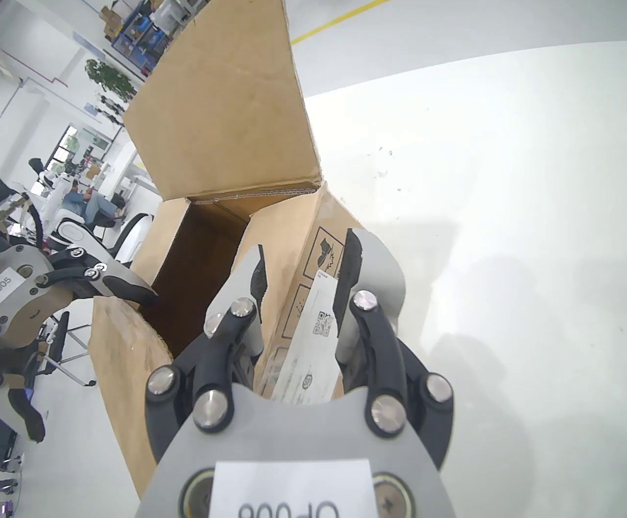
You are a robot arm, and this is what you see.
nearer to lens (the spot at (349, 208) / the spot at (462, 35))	the spot at (349, 208)
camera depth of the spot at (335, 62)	1.72 meters
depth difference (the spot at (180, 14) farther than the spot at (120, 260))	1.93 meters
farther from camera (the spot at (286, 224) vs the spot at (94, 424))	the spot at (94, 424)
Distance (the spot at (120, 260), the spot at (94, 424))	1.67 meters
